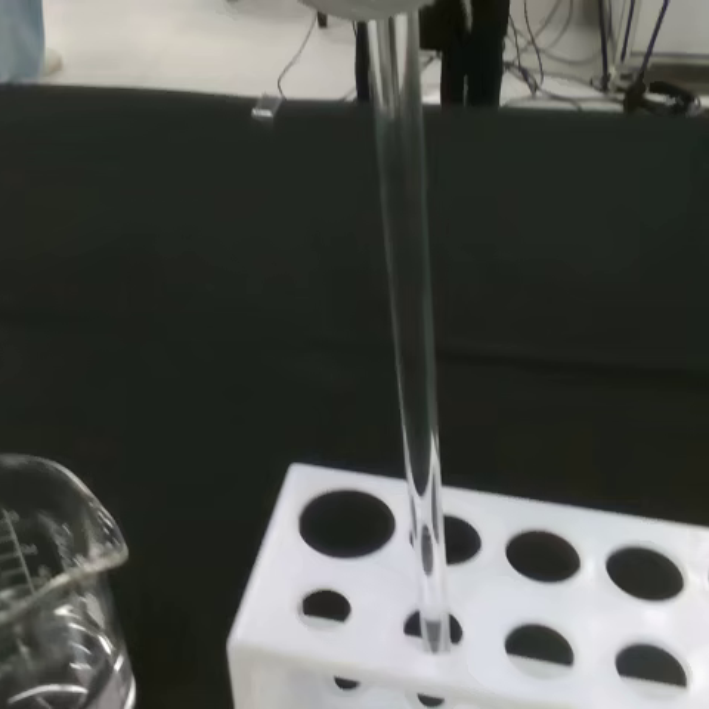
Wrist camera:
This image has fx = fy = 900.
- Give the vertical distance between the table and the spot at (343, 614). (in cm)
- 8.4 cm.
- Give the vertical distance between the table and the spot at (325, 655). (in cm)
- 8.9 cm.
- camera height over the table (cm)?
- 30.0 cm.
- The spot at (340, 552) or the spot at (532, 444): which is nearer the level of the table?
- The spot at (532, 444).
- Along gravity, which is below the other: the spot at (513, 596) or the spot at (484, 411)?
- The spot at (484, 411).
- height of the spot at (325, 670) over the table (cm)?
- 8.6 cm.
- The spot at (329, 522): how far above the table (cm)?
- 8.2 cm.
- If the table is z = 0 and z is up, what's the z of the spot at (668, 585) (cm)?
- 8.2 cm.
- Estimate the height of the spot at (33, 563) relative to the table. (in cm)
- 5.0 cm.
